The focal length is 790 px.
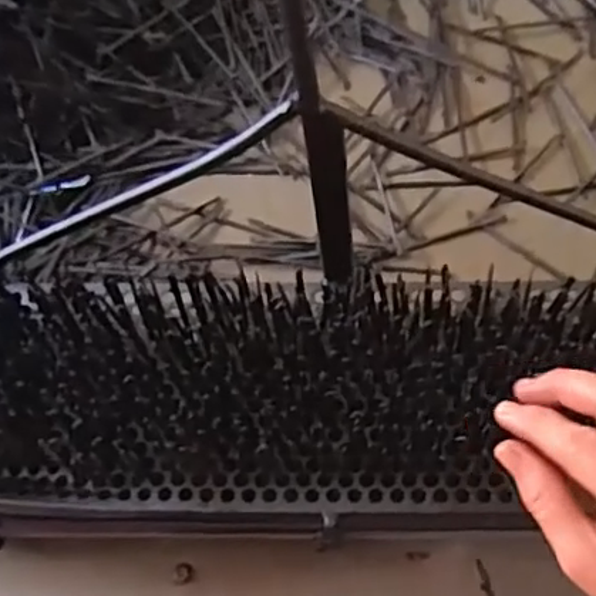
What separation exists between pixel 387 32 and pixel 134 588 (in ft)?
1.551

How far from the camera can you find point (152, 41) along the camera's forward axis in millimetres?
676

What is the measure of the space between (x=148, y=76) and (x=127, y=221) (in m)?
0.125

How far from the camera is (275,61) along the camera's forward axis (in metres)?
0.680

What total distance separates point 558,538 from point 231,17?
0.517 meters

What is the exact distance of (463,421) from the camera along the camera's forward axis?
0.435 meters

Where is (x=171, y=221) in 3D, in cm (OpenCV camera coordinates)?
(-9.3, -5.5, 61.9)

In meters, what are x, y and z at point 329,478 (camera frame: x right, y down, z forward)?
(0.018, 0.102, 0.436)

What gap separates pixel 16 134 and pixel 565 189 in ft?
1.366

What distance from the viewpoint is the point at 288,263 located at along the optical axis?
58.3 centimetres

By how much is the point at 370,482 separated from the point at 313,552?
0.083m

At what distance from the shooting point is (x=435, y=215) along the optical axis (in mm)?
595

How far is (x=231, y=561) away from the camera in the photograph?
1.636 ft

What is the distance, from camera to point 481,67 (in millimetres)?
654

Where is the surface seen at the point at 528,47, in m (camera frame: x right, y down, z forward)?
(0.189, -0.200, 0.659)

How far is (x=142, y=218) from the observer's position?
0.623 metres

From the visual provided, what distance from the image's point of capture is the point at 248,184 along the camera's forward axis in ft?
2.079

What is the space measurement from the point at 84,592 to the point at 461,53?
1.637ft
